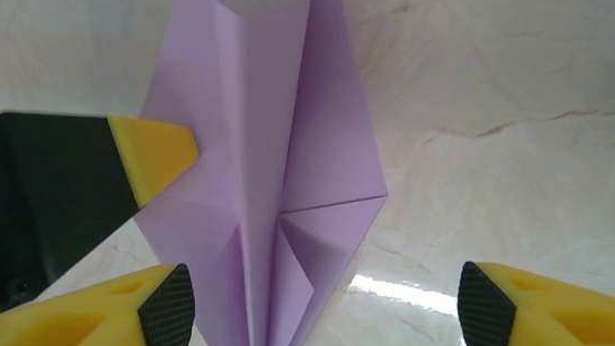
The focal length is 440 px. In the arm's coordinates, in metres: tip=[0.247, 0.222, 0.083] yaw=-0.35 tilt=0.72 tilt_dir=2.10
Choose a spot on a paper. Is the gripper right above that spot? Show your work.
Paper: pixel (273, 211)
Spot straight below the gripper: (443, 215)
Error right in the picture ≈ -0.070 m
Error up in the picture ≈ -0.004 m
Picture right, in the arm's axes = (cos(yaw), sin(yaw)) = (cos(-0.35), sin(-0.35)) = (0.939, -0.343)
Picture up, in the arm's axes = (-sin(yaw), cos(yaw)) = (0.343, 0.939)
Move = error right * picture right + error up * picture up = -0.070 * (0.939, -0.343) + (-0.004) * (0.343, 0.939) = (-0.067, 0.020) m
Goal = tip + move = (0.247, 0.222) + (-0.067, 0.020) = (0.180, 0.242) m
Length of the move = sqrt((-0.067)^2 + 0.020^2) = 0.070 m
Lined up (within 0.02 m)? 0.070 >= 0.02, so no
